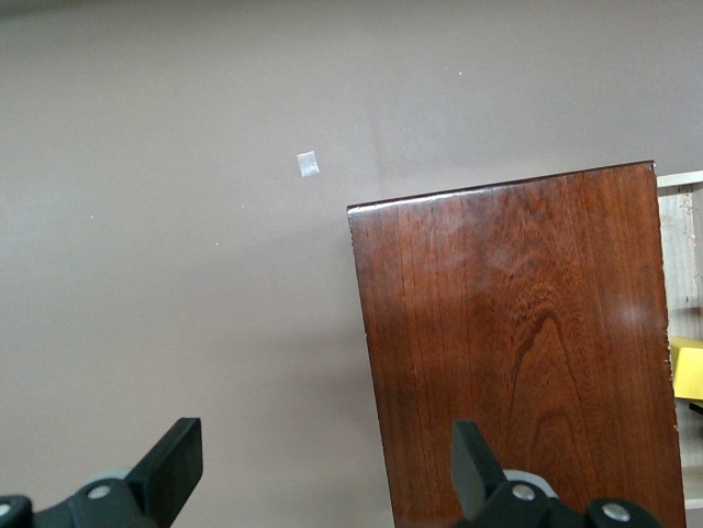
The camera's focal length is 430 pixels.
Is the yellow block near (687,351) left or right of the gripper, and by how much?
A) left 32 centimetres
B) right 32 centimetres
B
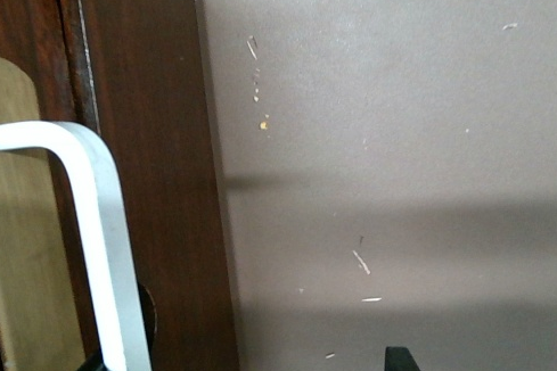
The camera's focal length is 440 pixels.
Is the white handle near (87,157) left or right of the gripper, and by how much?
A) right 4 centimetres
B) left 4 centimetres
B
